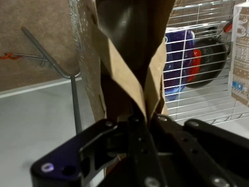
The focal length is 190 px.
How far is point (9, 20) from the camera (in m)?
1.332
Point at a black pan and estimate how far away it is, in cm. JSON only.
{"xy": [211, 59], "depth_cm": 90.2}
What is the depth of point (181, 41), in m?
0.732
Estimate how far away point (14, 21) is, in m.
1.338
